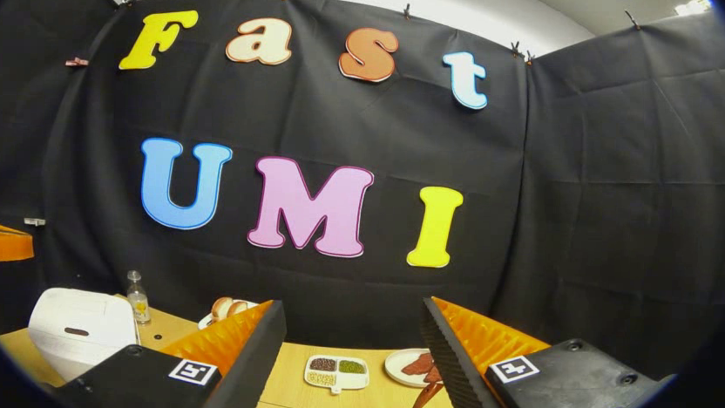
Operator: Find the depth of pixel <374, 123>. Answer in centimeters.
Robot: Around 86.9 centimeters.
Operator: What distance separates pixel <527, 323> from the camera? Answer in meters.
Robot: The depth is 0.851 meters.
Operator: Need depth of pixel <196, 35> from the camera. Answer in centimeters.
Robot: The depth is 68.4 centimeters.
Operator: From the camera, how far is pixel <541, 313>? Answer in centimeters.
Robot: Pixel <541, 313> sits about 81.4 centimeters away.
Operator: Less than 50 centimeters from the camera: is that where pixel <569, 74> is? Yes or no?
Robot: No
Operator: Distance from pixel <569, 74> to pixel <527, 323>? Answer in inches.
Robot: Looks like 46.1 inches.
